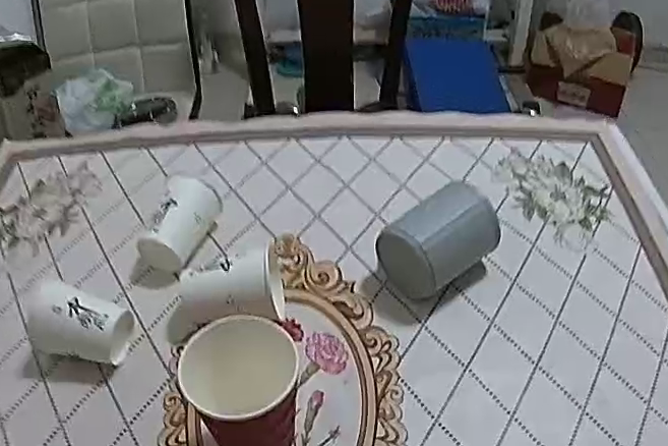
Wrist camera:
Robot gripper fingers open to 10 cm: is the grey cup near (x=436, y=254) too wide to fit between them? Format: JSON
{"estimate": false}
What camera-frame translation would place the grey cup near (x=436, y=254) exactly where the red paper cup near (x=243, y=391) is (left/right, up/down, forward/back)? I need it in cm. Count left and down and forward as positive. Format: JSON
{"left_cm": 14.5, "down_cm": 10.6, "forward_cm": -14.8}
